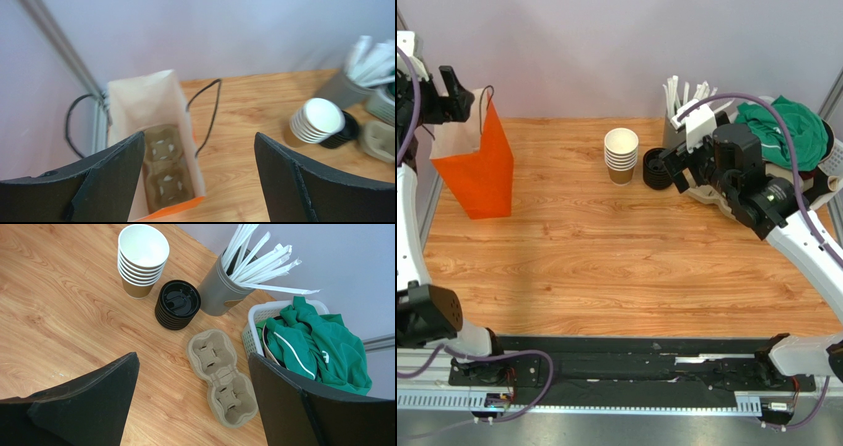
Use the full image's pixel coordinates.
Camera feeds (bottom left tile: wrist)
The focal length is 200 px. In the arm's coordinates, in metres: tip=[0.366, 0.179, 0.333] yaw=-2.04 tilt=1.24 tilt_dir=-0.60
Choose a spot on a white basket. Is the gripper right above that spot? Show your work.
White basket: at (259, 314)
Spot straight below the gripper: (146, 388)
Gap right in the image ≈ 0.249 m
Gap up in the image ≈ 0.173 m
Image right, in the arm's axes = (cos(yaw), sin(yaw)) = (cos(-2.04), sin(-2.04)) = (-0.452, -0.892)
Image up, in the arm's axes = (-sin(yaw), cos(yaw)) = (0.892, -0.452)
Move = gap right · image right + gap up · image up = 0.249 · (-0.452, -0.892) + 0.173 · (0.892, -0.452) = (0.042, -0.300) m
Goal = tip + move = (0.366, 0.179) + (0.042, -0.300) = (0.408, -0.121) m
Distance to move = √(0.042² + (-0.300)²) = 0.303 m
Lined up (within 0.02 m)? 0.303 ≥ 0.02, so no
